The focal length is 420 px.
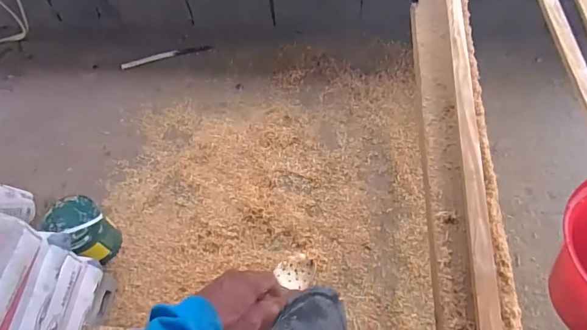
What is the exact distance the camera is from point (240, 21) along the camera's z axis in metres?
2.100

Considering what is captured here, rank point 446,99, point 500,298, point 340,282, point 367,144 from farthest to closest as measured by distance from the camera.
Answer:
point 367,144 > point 340,282 > point 446,99 > point 500,298

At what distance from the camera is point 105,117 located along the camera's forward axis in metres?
1.865

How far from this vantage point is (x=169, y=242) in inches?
59.80

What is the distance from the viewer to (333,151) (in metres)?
1.676

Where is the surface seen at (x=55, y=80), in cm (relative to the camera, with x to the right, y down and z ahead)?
(-116.0, -41.3, 203.9)

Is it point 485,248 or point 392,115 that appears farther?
point 392,115

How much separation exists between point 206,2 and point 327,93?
763mm

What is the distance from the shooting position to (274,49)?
6.594 ft

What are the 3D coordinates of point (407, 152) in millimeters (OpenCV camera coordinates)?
(442, -49, 1632)

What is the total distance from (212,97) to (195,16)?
0.483 metres

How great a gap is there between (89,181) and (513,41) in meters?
1.861

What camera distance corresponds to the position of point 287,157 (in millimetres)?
1673

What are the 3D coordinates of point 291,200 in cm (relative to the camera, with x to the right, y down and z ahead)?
(-0.8, 13.0, 156.2)

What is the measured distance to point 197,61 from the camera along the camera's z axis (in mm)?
2020

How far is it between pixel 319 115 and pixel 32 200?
3.878 ft

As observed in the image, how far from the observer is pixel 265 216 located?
1.521 metres

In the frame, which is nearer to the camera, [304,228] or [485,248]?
[485,248]

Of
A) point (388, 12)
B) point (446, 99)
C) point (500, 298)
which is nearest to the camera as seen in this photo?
point (500, 298)

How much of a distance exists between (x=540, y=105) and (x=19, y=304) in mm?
1941

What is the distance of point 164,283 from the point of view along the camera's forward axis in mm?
1429

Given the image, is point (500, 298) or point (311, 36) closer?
point (500, 298)

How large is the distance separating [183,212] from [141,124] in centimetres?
50.4
